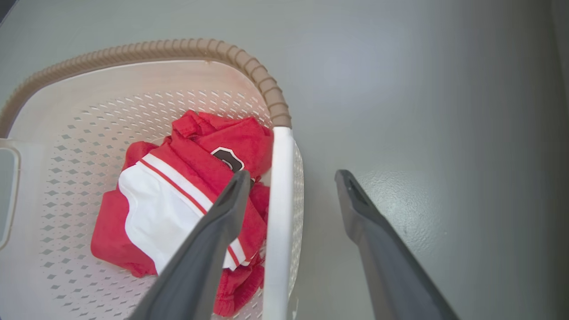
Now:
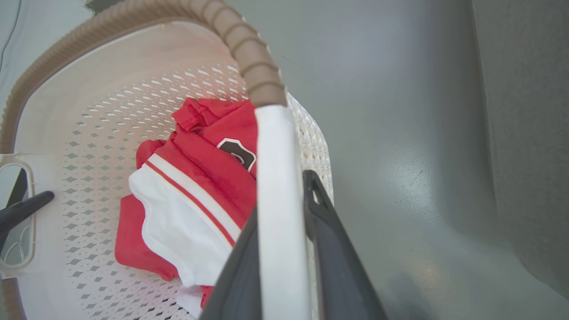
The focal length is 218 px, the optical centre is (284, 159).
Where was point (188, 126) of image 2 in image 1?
moved
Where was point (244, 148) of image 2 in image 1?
moved
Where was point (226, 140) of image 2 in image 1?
moved
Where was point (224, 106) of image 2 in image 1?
moved
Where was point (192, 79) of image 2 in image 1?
moved
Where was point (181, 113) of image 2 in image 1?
moved
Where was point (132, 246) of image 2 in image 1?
moved
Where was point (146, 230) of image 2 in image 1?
moved
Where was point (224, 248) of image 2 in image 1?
out of view
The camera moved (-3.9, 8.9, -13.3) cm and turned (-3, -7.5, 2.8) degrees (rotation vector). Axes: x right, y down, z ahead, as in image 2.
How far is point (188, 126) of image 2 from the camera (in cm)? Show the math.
Same point in image 1: it moved, so can't triangulate
Estimated depth ~ 18.8 cm
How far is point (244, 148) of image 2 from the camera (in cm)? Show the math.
Same point in image 1: it moved, so can't triangulate
Estimated depth ~ 17.7 cm
